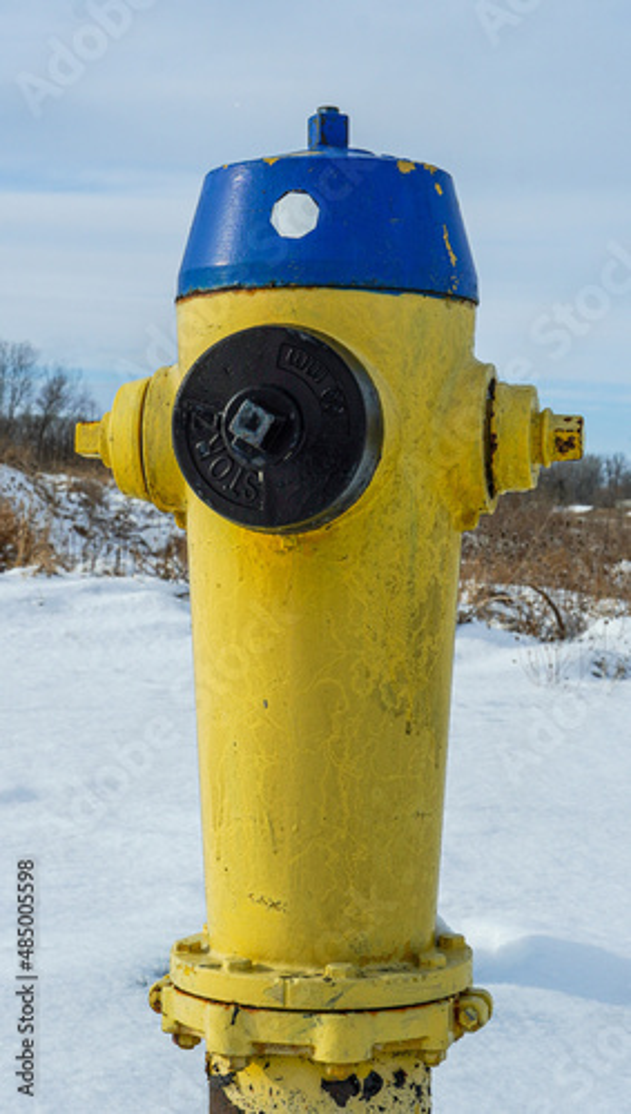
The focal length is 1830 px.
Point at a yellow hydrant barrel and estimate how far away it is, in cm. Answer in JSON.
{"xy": [328, 607], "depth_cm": 138.7}
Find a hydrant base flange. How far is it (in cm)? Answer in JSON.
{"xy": [319, 1025], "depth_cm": 137.3}
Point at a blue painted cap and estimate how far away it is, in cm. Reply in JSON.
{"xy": [328, 223], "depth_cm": 140.1}
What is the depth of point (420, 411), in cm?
141.8
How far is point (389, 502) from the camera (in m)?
1.398
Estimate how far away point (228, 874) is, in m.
1.433
